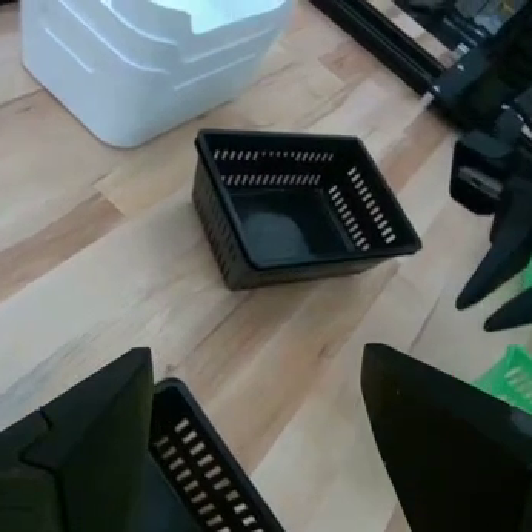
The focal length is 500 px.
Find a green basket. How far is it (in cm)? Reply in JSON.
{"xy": [518, 382], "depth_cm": 37.6}
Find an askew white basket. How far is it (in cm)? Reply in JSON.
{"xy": [139, 62], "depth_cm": 32.3}
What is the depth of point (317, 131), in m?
0.515
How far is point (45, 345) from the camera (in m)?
0.290
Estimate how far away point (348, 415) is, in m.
0.348
